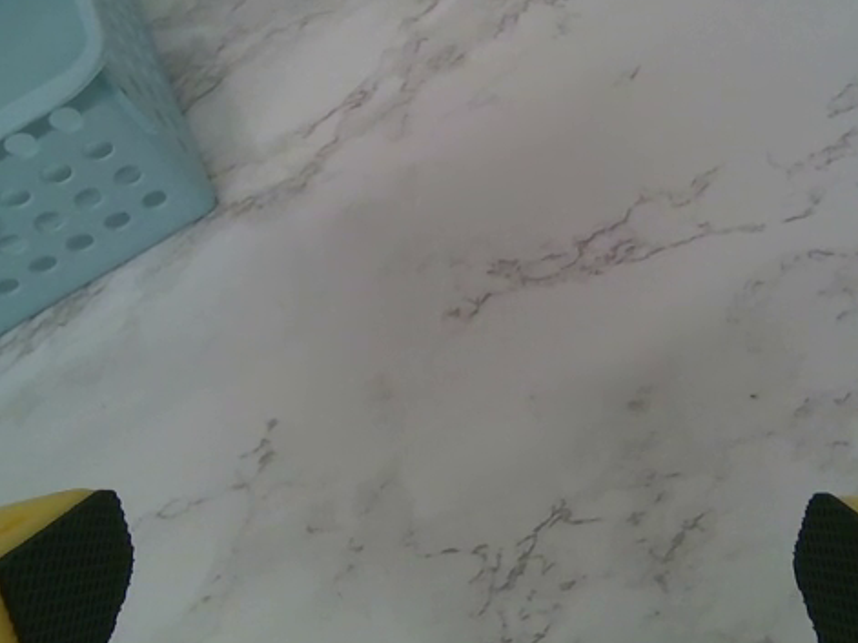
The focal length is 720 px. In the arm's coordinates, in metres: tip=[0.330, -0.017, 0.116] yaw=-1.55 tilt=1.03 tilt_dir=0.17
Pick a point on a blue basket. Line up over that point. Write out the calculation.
Blue basket: at (40, 161)
Going straight down, the gripper lands at: (564, 609)
Error right in the picture: about -0.138 m
Error up in the picture: about 0.115 m
Picture right, in the arm's axes = (cos(yaw), sin(yaw)) = (cos(-1.55), sin(-1.55)) = (0.021, -1.000)
Picture up, in the arm's axes = (-sin(yaw), cos(yaw)) = (1.000, 0.021)
Move = error right * picture right + error up * picture up = -0.138 * (0.021, -1.000) + 0.115 * (1.000, 0.021) = (0.112, 0.140) m
New position = tip + move = (0.330, -0.017) + (0.112, 0.140) = (0.442, 0.123) m
Length of the move = sqrt(0.112^2 + 0.140^2) = 0.179 m
Lined up before moving (within 0.02 m)? 0.179 >= 0.02, so no
